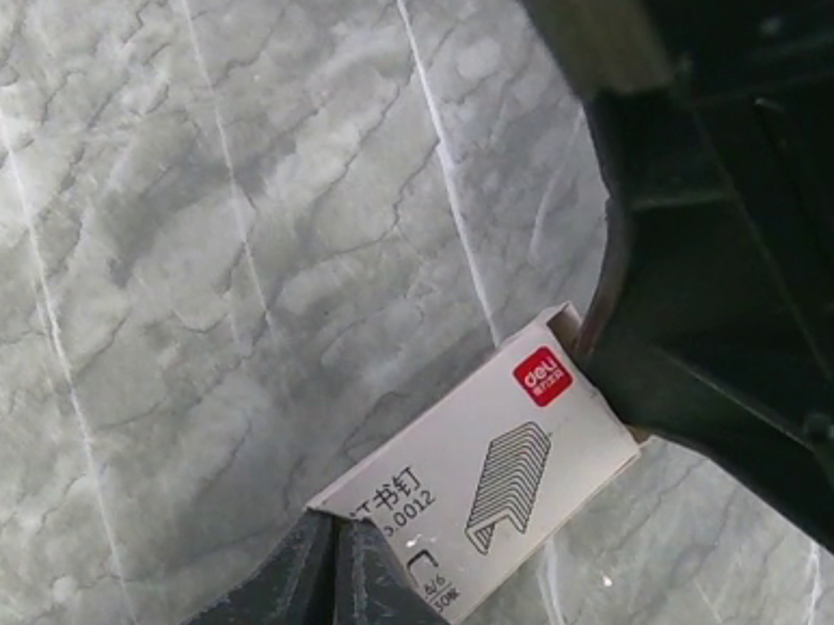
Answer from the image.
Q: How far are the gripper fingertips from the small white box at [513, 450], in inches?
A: I'd put it at 1.3in.
